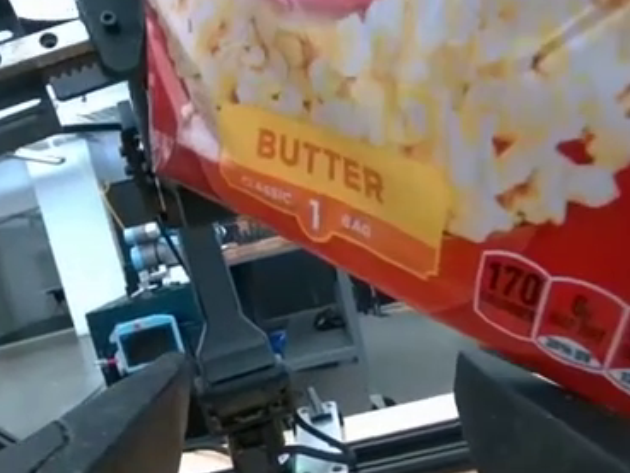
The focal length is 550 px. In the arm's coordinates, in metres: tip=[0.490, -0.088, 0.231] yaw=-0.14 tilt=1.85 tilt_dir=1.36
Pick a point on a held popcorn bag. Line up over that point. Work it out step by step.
Held popcorn bag: pixel (436, 190)
Going straight down, the gripper lands at: (320, 371)
Error right in the picture ≈ 0.023 m
Error up in the picture ≈ -0.022 m (measured in the arm's xy plane; from this camera angle, the point appears above the landing spot)
Picture right, in the arm's axes = (cos(yaw), sin(yaw)) = (cos(-0.14), sin(-0.14)) = (0.990, -0.140)
Picture up, in the arm's axes = (-sin(yaw), cos(yaw)) = (0.140, 0.990)
Move = error right × picture right + error up × picture up = 0.023 × (0.990, -0.140) + (-0.022) × (0.140, 0.990) = (0.020, -0.025) m
New position = tip + move = (0.490, -0.088) + (0.020, -0.025) = (0.510, -0.113) m
Length of the move = √(0.020² + (-0.025)²) = 0.032 m
Lined up to begin with (within 0.02 m)? 0.032 ≥ 0.02, so no
